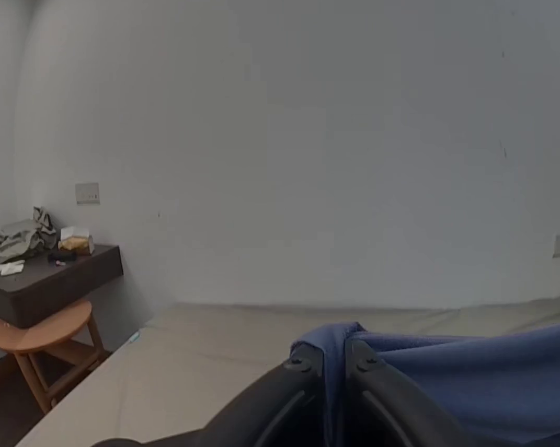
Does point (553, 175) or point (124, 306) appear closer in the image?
point (553, 175)

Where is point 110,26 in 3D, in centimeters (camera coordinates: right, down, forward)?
(-86.9, -91.7, 109.5)

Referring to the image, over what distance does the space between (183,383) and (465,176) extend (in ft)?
3.757

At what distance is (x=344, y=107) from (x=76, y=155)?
1.264m

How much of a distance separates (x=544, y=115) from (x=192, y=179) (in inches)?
56.37

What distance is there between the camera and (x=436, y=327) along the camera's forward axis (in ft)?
2.951

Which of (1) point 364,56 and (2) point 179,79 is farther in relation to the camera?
(2) point 179,79

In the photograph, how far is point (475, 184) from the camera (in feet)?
3.000

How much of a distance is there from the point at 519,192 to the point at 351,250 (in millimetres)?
708

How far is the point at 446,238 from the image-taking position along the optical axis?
97.4 cm

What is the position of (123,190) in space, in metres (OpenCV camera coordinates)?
(-0.701, -0.140, 1.216)

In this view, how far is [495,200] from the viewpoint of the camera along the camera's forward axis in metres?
0.906

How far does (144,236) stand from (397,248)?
104.6 centimetres

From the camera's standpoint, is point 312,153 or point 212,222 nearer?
point 312,153

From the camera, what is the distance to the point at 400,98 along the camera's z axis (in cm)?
92.0

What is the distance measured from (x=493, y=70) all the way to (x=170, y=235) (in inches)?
56.98

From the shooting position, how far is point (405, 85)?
35.69 inches

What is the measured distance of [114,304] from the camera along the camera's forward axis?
1.356m

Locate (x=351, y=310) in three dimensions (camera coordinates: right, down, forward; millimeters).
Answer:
(266, 338, 1089)

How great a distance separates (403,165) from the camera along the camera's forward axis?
96.1 cm

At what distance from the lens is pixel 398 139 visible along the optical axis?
37.35 inches
